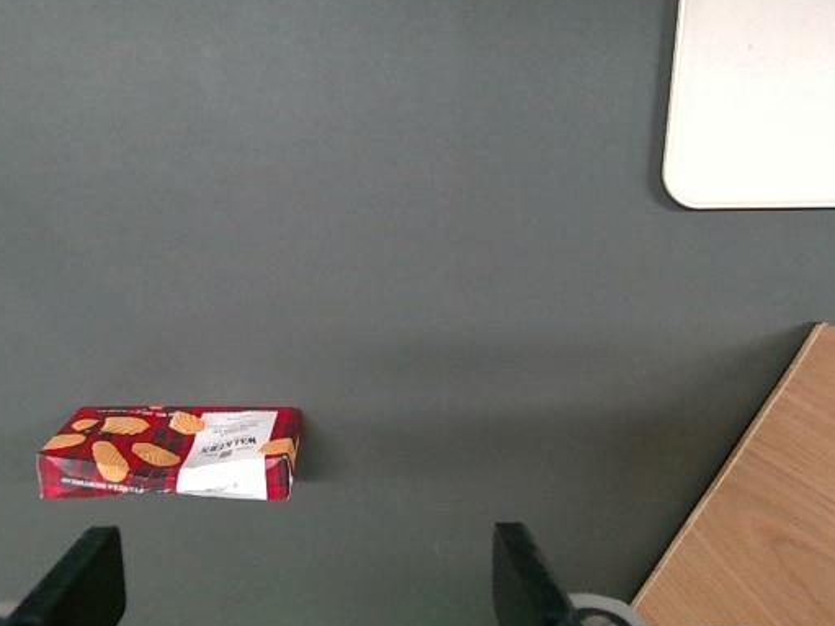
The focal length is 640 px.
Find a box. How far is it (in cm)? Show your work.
Pixel: (198, 450)
Edge pixels: (40, 451), (294, 453)
Size in the image = sqrt((294 - 40)^2 + (453 - 451)^2) = 254 px
Physical size ≈ 21.7 cm
Distance = focal length * physical size / size in the image = 640 * 21.7 / 254 = 54.7 cm
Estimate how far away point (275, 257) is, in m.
0.586
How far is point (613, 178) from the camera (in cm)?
56.6
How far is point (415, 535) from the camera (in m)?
0.656
